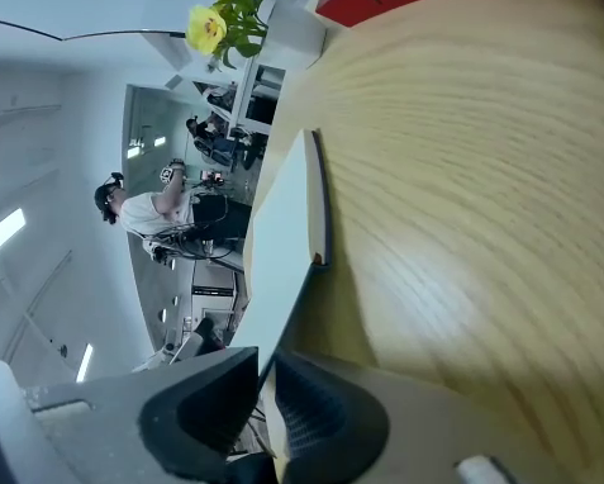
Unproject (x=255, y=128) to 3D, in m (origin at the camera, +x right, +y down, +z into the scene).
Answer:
(-0.311, -0.828, 1.265)

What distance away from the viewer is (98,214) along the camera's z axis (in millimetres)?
2028

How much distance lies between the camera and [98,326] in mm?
2985

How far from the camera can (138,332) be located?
3.597 m

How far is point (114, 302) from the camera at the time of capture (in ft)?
9.468

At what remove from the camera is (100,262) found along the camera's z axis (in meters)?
2.387

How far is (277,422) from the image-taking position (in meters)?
0.195

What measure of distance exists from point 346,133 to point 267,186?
0.748 ft

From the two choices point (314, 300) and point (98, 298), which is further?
point (98, 298)

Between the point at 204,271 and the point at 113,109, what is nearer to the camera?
the point at 113,109

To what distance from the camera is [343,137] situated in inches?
6.12

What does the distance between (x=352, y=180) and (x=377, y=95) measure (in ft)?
0.214

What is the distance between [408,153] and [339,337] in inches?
4.86

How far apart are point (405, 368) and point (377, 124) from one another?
147mm

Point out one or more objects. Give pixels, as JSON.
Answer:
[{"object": "table", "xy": [495, 209]}, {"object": "thin white sheet", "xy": [286, 259]}]

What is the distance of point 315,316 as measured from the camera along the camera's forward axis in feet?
0.523

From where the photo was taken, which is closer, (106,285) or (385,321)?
(385,321)

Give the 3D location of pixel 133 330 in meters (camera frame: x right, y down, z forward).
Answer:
(-4.271, 2.281, 3.487)
